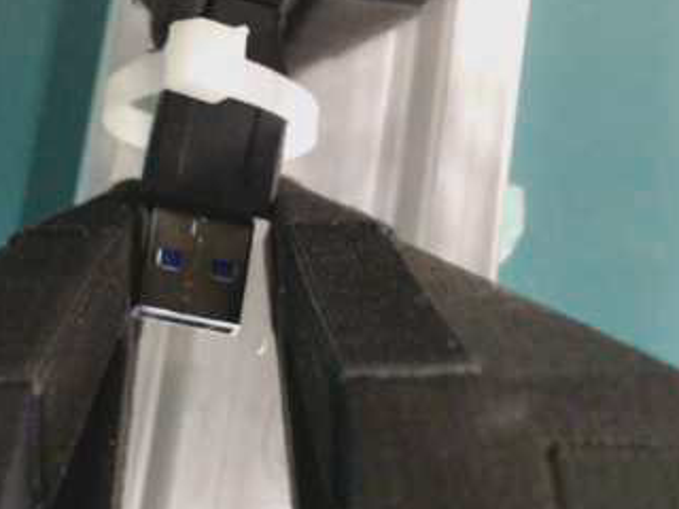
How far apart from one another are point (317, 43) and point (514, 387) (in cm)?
8.5

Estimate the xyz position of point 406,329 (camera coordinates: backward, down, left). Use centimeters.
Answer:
(-9.8, 0.5, -0.5)

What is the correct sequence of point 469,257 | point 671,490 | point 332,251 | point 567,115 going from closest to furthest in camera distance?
point 671,490
point 332,251
point 469,257
point 567,115

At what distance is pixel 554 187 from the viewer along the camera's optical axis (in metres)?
0.22

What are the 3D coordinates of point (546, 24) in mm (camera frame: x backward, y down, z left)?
(-226, -38, -35)

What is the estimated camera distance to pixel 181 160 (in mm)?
155

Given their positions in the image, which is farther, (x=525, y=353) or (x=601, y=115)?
(x=601, y=115)

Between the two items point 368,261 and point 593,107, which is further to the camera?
point 593,107

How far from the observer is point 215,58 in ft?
0.52

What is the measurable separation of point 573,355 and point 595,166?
5.33 inches

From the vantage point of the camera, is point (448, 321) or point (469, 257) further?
point (469, 257)

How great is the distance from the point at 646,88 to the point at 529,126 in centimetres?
2.1

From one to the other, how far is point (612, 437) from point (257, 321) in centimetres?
10.5

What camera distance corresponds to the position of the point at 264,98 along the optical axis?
0.522 ft

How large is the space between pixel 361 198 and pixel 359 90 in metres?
0.02

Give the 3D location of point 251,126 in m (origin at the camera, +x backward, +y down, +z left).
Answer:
(-0.158, -0.015, 0.010)

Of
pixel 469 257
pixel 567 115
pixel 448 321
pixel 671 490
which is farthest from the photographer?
pixel 567 115

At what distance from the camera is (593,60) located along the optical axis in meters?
0.23

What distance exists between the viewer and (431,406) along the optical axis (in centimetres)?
8.6

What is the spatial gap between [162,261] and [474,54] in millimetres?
65

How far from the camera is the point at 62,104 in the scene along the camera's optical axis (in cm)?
21.1

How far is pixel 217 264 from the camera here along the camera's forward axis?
157mm

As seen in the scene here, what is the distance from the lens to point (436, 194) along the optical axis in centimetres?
19.4
